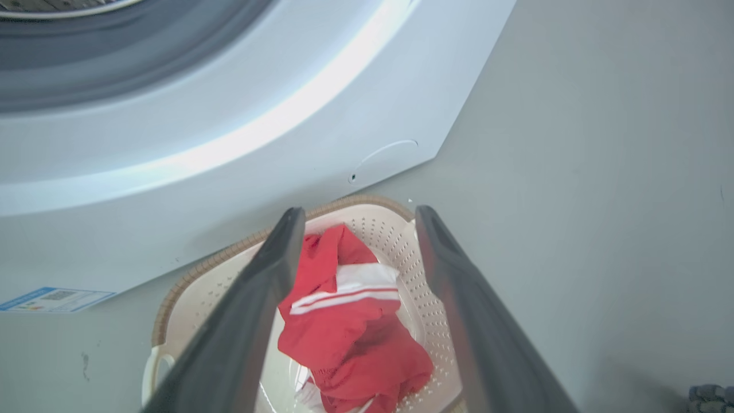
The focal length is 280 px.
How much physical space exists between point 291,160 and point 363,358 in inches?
9.00

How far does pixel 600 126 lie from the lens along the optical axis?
0.54 meters

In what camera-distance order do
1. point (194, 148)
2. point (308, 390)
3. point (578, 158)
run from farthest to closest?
1. point (578, 158)
2. point (308, 390)
3. point (194, 148)

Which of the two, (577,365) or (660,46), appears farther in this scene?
(660,46)

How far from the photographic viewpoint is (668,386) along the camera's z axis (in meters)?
0.37

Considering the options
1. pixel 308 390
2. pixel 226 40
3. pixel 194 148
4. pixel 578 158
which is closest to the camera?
pixel 226 40

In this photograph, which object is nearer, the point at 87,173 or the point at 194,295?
the point at 87,173

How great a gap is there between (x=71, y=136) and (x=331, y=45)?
7.93 inches

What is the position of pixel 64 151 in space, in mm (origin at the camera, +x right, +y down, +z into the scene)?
(-225, -35, 205)

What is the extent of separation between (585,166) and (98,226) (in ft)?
2.31

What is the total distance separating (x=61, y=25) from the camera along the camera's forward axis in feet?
0.56

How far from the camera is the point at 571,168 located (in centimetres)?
50.5

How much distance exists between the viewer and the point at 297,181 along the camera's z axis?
0.34m

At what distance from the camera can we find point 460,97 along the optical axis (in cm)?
31.5

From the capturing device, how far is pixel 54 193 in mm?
217

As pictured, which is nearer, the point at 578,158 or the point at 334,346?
the point at 334,346

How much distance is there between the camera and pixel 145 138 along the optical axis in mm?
226

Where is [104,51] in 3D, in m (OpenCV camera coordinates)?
(-0.158, -0.088, 0.166)

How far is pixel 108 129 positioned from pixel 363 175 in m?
0.27

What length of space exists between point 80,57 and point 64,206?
0.471ft

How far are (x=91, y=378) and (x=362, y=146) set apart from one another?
1.682 feet

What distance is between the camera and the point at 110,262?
1.093ft

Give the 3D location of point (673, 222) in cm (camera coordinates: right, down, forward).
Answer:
(52.1, 4.3, 45.5)
